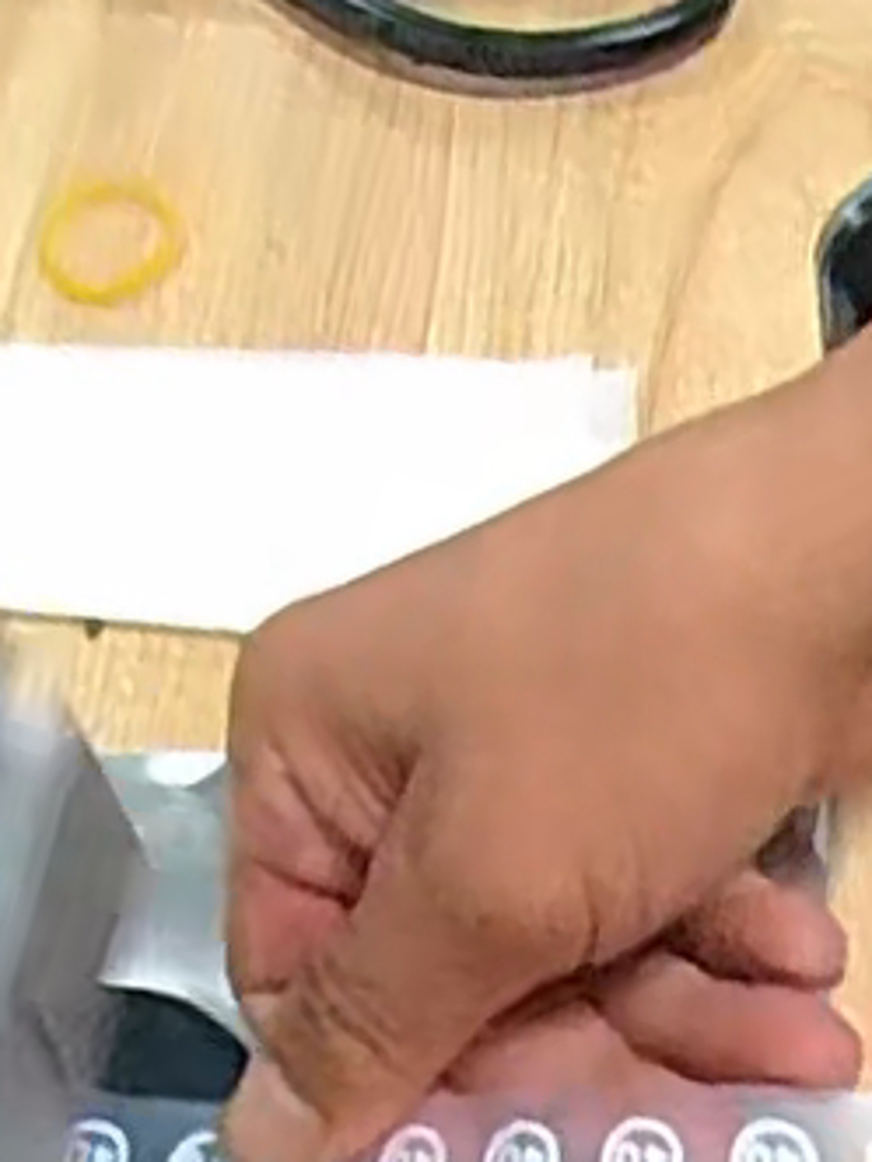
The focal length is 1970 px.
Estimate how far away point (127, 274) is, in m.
0.375
